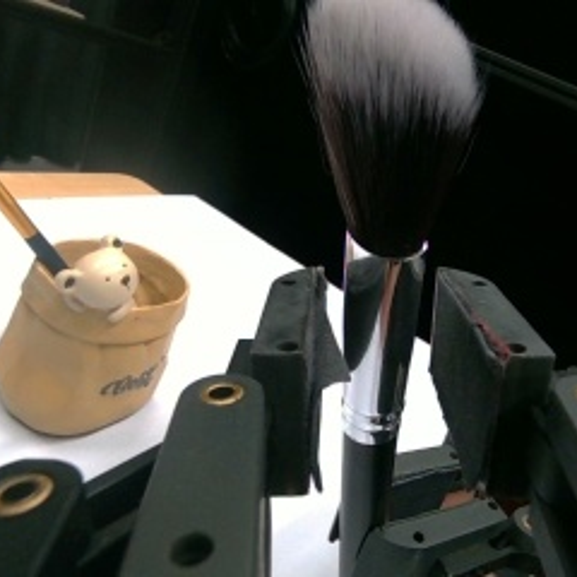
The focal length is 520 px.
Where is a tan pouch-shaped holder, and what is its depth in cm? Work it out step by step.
Pixel: (78, 364)
Endpoints: (15, 306), (161, 369)
Apparent span = √((161 - 15)² + (369 - 306)²) = 159 px
Real span ≈ 7.5 cm
Distance = focal length × real span / apparent span = 520 × 7.5 / 159 = 24.5 cm
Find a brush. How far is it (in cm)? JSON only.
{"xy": [388, 63], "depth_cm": 6.6}
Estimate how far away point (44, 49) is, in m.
1.74
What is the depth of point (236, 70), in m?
1.29
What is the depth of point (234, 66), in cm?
129.1
